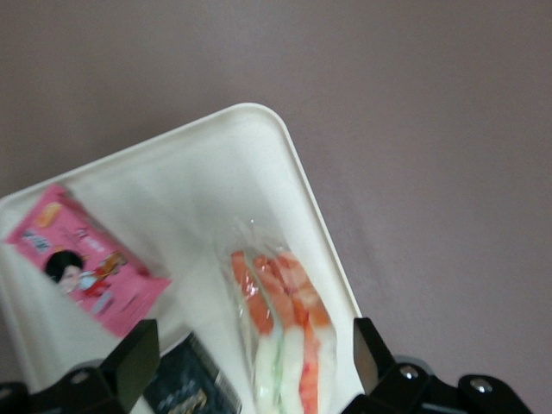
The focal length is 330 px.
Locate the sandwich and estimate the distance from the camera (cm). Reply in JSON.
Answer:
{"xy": [280, 332], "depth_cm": 25.2}

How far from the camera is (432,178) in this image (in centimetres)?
27.9

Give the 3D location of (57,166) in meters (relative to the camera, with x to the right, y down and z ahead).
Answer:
(-0.192, -0.036, 0.284)

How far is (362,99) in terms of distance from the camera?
0.930 feet

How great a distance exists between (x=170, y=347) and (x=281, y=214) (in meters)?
0.14

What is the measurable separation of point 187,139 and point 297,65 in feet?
0.37

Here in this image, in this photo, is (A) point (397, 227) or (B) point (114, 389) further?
(A) point (397, 227)

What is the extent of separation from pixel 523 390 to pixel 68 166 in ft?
1.40

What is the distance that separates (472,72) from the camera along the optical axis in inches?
11.16

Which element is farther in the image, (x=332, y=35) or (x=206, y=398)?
(x=332, y=35)

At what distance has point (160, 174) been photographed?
28.2cm

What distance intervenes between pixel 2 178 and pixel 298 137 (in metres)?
0.26

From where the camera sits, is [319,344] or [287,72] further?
[287,72]

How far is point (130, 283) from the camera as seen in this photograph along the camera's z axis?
0.800 ft

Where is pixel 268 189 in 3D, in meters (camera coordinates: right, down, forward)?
(-0.009, -0.015, 0.280)

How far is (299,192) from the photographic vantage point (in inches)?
11.00

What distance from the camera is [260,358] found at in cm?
26.3

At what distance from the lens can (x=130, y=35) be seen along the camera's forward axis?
28.9 cm
